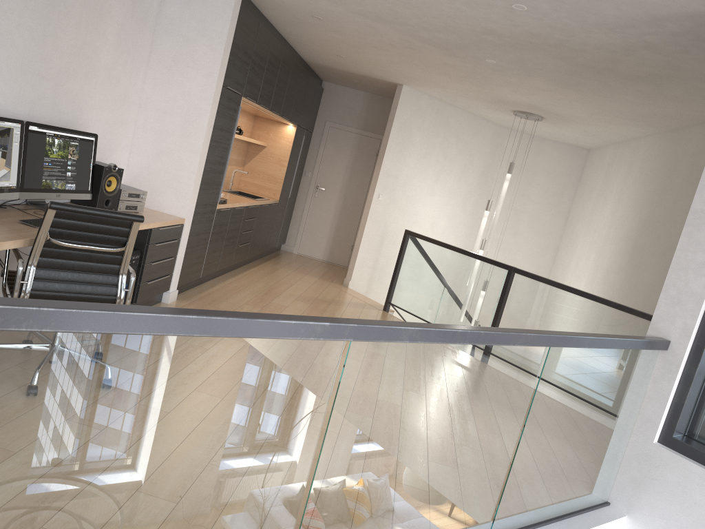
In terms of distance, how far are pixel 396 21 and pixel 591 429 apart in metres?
3.39

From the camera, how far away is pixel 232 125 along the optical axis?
5656mm

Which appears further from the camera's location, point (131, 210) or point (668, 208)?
point (668, 208)

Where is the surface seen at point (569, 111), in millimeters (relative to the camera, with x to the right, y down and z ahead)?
(2320, -1641, 6542)

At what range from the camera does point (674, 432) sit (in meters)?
2.96

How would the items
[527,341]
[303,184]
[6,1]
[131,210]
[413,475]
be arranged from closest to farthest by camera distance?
1. [413,475]
2. [527,341]
3. [6,1]
4. [131,210]
5. [303,184]

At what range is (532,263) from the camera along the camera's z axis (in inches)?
369

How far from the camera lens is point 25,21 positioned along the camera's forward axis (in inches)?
137

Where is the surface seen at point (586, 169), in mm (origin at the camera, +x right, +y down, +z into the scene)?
(3425, -1393, 8920)

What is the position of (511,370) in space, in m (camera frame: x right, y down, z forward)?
(0.58, 0.39, 2.23)

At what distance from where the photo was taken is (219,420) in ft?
4.91

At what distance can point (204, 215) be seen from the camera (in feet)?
18.3

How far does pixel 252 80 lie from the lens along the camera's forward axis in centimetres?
587

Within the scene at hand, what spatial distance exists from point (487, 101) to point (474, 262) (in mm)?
2180

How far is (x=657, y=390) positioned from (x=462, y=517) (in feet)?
4.37

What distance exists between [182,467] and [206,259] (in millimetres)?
4680

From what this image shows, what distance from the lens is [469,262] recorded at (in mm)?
6399

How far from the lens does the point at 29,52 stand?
360cm

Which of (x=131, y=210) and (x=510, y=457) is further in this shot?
(x=131, y=210)

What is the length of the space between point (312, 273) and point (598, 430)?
5940 millimetres

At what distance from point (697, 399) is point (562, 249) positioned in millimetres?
6259

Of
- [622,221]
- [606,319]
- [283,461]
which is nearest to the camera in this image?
[283,461]
